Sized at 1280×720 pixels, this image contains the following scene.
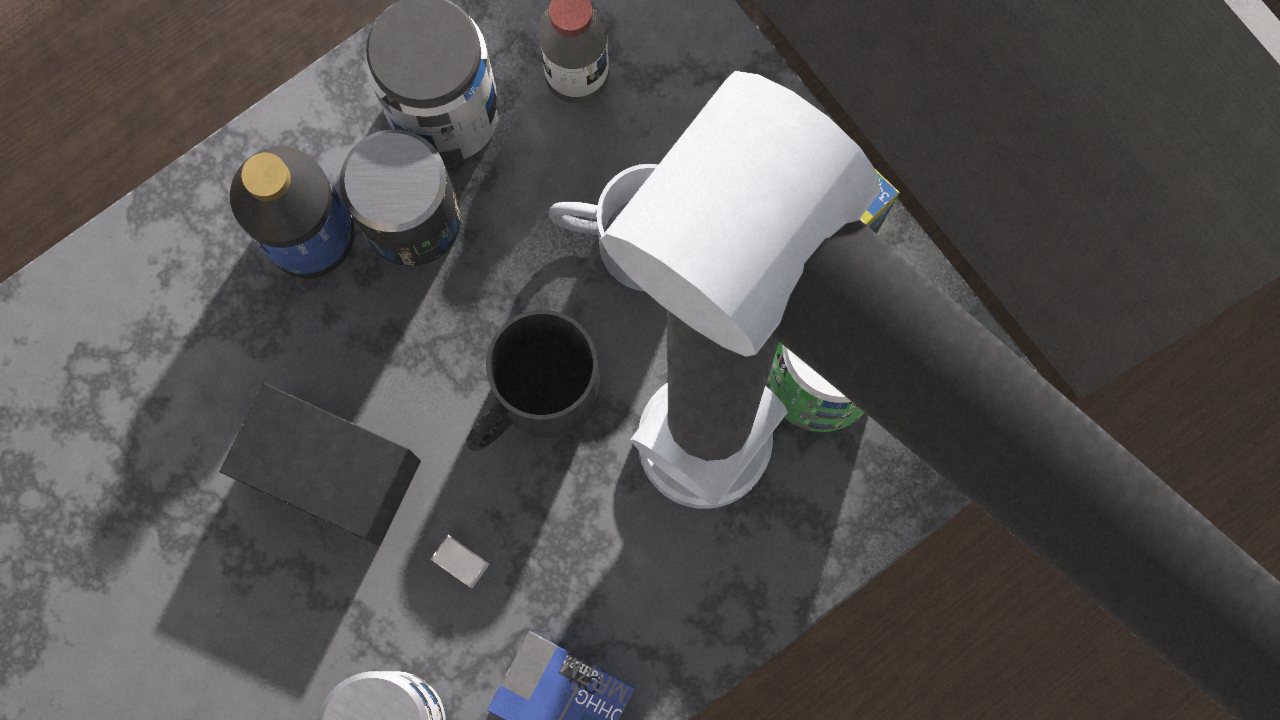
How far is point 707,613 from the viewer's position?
124.7 cm

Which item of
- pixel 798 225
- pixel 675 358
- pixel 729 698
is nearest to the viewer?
pixel 798 225

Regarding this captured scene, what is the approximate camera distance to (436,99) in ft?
3.85

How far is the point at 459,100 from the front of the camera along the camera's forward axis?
119.0cm

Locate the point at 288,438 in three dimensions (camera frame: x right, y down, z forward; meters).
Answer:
(-0.245, 0.055, 1.198)

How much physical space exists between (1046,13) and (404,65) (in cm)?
53.4

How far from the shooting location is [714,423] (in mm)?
985

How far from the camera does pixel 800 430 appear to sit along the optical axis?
1271mm

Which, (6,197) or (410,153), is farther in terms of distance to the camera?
(6,197)

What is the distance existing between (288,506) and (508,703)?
0.719 ft

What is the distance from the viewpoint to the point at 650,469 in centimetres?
123.2

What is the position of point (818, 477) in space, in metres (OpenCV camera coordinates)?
(0.131, 0.086, 1.265)

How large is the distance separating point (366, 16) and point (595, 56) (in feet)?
2.77

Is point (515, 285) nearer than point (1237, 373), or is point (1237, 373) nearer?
point (515, 285)

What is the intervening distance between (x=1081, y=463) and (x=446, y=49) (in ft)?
2.10

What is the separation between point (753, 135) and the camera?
2.066 ft

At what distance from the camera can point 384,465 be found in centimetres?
119.5
